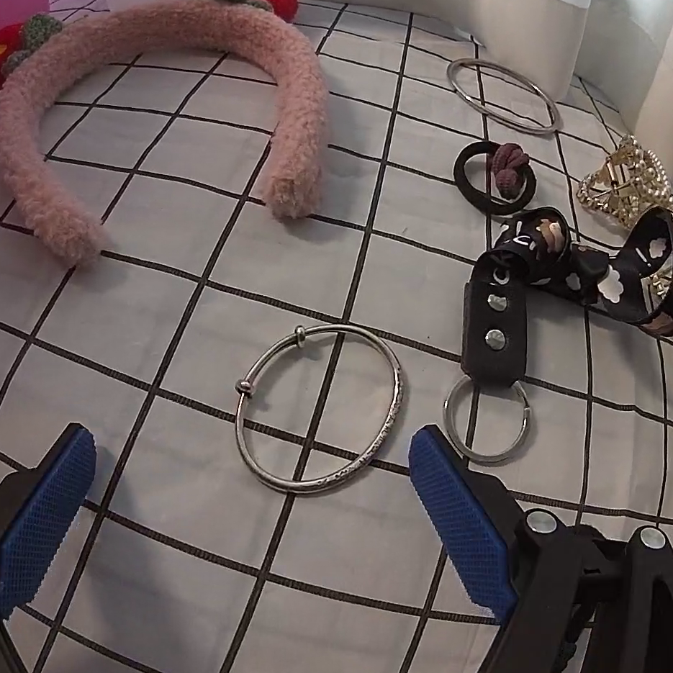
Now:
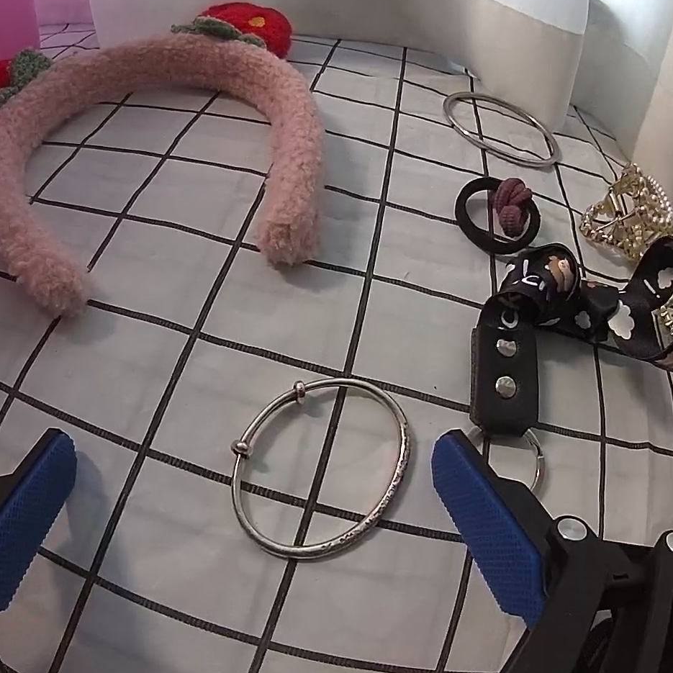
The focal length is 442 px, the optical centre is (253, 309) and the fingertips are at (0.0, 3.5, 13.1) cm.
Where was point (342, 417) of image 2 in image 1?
[339, 361]
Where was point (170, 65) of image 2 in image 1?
[179, 28]
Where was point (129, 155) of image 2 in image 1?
[140, 114]
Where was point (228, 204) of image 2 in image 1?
[235, 160]
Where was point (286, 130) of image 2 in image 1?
[291, 91]
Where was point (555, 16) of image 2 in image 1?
out of view
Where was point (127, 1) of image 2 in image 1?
out of view
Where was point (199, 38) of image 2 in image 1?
[207, 2]
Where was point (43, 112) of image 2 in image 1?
[55, 74]
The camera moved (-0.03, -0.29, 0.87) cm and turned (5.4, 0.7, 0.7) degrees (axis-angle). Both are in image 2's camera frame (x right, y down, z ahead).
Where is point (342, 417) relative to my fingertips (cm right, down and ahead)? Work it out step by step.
Match in image 1: (339, 361)
Lens distortion: too large to triangulate
Depth ≈ 11.9 cm
Right of the camera = (x − centre x) × depth ÷ focal length = (342 − 253) × 11.9 ÷ 442 = 2.4 cm
Down from the camera = (y − centre y) × depth ÷ focal length = (417 − 309) × 11.9 ÷ 442 = 2.9 cm
Offset = (right, down, depth) − fingertips = (2.4, 2.9, 11.9) − (0.0, 3.5, 13.1) = (2.4, -0.6, -1.2) cm
Would closing now pinch that exact spot? maybe
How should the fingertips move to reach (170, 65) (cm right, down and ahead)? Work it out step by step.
Match in image 1: (179, 28)
Lens distortion: too large to triangulate
Depth ≈ 20.1 cm
Right of the camera ≈ -4.3 cm
Down from the camera ≈ -12.6 cm
Offset = (right, down, depth) − fingertips = (-4.3, -12.6, 20.1) − (0.0, 3.5, 13.1) = (-4.3, -16.1, 7.0) cm
Would closing now pinch that exact spot? no
